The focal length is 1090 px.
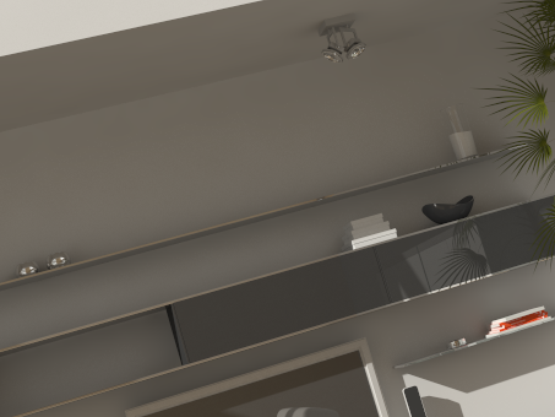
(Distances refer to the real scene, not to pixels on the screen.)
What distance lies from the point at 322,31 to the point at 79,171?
4.51ft

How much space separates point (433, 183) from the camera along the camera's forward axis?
5690 mm

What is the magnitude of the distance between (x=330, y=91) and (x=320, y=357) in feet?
4.57

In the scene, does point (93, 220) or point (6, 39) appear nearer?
point (6, 39)

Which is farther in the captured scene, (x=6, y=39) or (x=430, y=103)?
(x=430, y=103)

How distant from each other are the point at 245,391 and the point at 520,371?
1457mm

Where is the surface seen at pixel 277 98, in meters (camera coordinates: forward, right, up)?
(5.62, 0.00, 0.57)

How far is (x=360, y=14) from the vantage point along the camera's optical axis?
513 cm

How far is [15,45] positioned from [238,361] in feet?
6.28

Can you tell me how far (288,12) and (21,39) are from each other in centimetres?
117

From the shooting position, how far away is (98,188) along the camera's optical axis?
5377mm

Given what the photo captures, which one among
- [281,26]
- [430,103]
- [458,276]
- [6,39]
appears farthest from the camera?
[430,103]

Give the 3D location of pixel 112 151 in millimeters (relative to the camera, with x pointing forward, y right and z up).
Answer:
(5424, -817, 281)

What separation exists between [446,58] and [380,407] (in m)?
1.90

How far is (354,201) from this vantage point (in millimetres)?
5595

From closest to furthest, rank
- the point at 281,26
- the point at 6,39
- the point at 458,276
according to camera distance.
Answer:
1. the point at 6,39
2. the point at 281,26
3. the point at 458,276

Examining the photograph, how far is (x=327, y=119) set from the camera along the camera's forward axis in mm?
5651

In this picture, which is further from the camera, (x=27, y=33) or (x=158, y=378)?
(x=158, y=378)

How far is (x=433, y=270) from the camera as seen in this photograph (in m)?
5.28

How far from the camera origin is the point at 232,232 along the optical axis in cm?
545

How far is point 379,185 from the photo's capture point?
5491 mm

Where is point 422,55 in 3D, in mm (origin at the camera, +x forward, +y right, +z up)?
(5810, 776, 817)

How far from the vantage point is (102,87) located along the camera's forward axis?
5.10 meters
